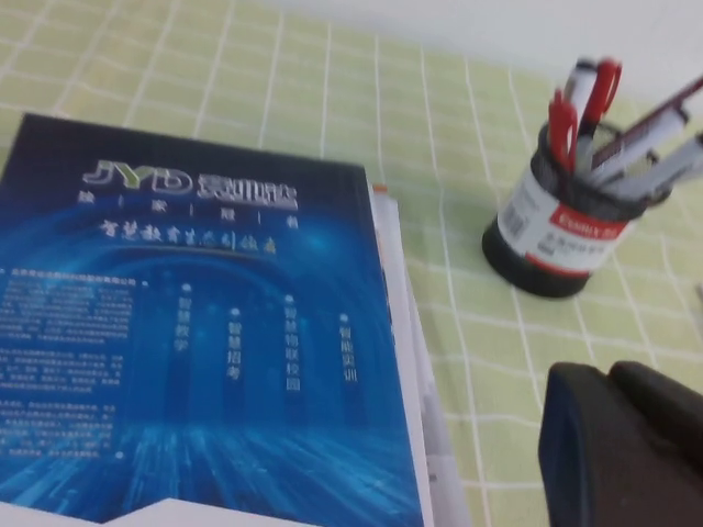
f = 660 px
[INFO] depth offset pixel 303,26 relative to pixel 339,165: 20.7 cm.
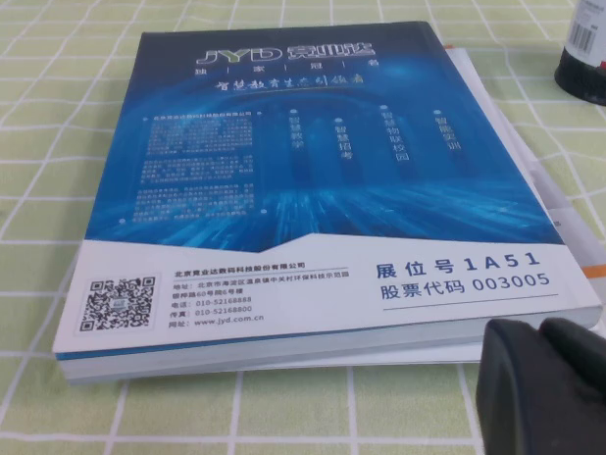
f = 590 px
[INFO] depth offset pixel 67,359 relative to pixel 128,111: -12.8 cm.
